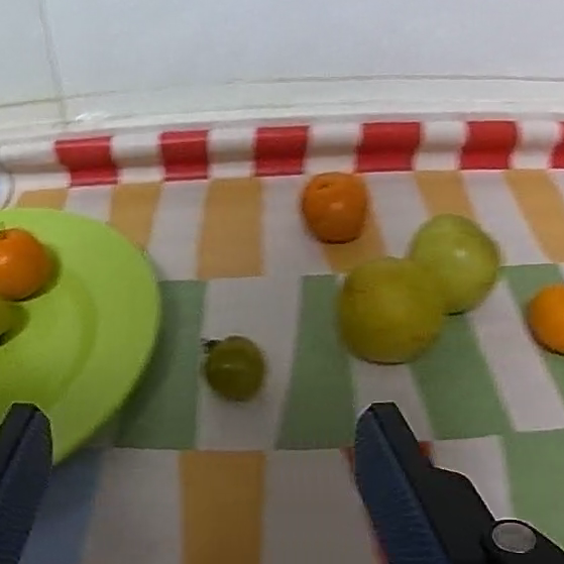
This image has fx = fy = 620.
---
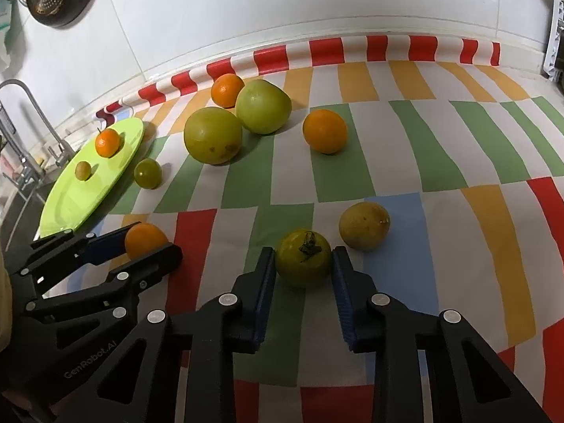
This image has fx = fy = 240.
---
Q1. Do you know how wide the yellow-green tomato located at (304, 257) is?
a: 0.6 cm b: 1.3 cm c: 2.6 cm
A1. c: 2.6 cm

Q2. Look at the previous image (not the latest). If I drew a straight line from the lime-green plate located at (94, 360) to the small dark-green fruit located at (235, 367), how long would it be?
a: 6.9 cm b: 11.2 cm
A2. a: 6.9 cm

